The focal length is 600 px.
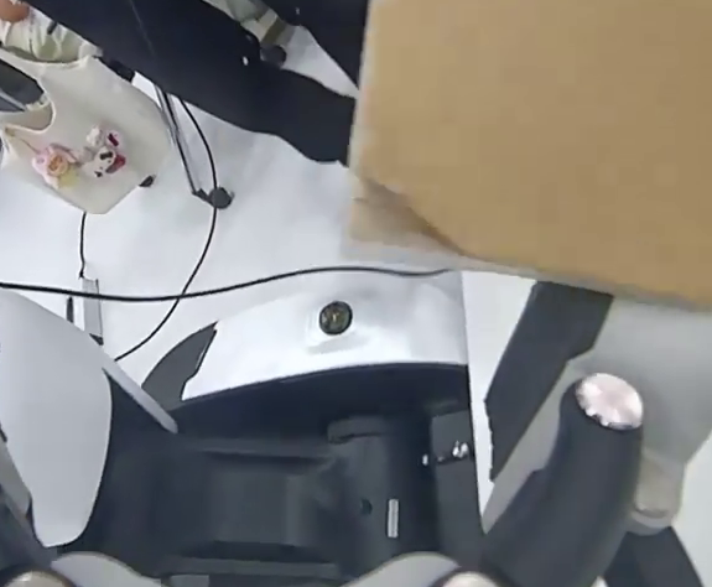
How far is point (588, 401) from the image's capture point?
0.267 feet

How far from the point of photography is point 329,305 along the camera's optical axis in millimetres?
797

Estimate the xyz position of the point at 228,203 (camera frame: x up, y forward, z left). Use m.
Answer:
(0.196, 1.546, 0.350)

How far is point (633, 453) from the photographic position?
8.0cm

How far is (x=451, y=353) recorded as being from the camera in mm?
761

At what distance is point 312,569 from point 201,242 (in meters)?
0.976

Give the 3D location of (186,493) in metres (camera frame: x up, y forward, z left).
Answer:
(-0.262, 0.777, 0.220)

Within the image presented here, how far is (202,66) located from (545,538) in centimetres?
98.4

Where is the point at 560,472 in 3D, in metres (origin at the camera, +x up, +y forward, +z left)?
(-0.022, 0.077, -0.023)

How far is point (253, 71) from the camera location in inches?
40.13

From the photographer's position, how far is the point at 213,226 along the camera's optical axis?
1.561 metres

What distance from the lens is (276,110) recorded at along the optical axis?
1.107 meters

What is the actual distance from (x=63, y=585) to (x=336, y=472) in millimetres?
787

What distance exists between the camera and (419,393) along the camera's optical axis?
2.638 feet

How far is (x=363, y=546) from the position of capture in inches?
30.78
